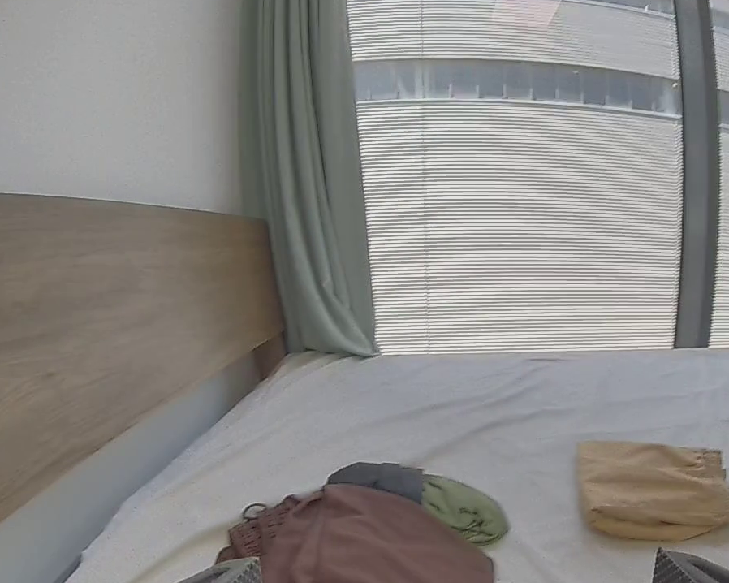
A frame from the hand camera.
How far does the spot at pixel (598, 298) lie from the point of view of this shot?
Answer:
Roughly 149.0 centimetres from the viewpoint.
Please estimate how far the spot at pixel (598, 298) lies from the spot at pixel (373, 212).
Answer:
It's about 93.4 centimetres.
For my depth test, please say which of the spot at pixel (119, 512) and the spot at pixel (466, 572) is the farther object.
Answer:
The spot at pixel (119, 512) is further.
Can you tell how far the spot at pixel (363, 152) is from the camera?
Answer:
It's 154.0 centimetres away.
Does the spot at pixel (373, 212) sit beyond the 290 centimetres mark from the camera? Yes or no?
Answer:
No.
Which is farther out, the spot at pixel (179, 258) or the spot at pixel (259, 478)?
Answer:
The spot at pixel (179, 258) is farther.
